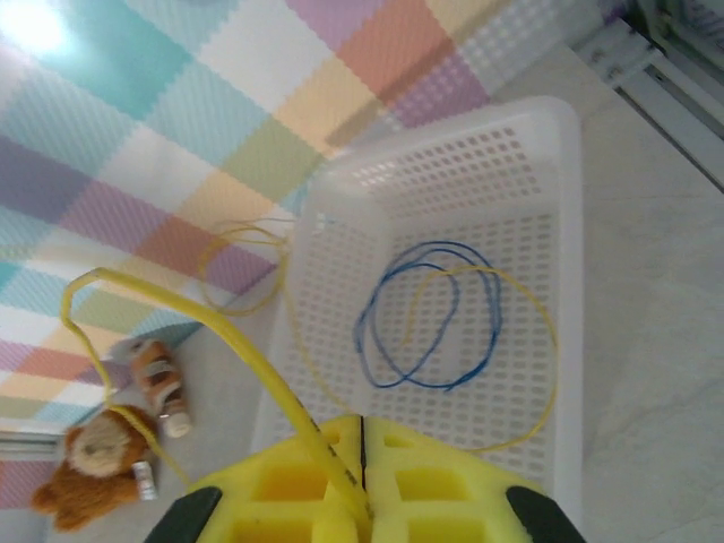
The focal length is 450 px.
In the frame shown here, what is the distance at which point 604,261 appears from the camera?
1.174 feet

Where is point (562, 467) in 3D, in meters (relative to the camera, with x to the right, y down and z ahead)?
(0.112, 0.105, 0.239)

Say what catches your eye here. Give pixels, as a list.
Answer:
- blue wire (430, 328)

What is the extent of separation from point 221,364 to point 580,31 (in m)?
0.598

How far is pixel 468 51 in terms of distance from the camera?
0.440m

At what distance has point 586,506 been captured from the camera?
0.311 m

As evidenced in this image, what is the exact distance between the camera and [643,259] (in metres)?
0.341

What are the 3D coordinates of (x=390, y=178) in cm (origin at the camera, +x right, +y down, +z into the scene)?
(3.4, -9.4, 44.0)

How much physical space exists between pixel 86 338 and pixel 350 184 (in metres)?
0.466

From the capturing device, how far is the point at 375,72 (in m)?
0.436

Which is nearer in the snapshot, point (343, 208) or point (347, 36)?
point (347, 36)

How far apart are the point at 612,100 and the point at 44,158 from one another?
536 millimetres

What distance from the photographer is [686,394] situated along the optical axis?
0.976 ft

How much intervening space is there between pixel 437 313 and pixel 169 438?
471 mm

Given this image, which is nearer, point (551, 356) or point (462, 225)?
point (551, 356)

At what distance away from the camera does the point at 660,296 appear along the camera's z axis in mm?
326

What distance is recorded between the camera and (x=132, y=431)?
0.646 meters

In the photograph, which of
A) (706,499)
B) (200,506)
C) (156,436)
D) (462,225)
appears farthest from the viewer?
(156,436)
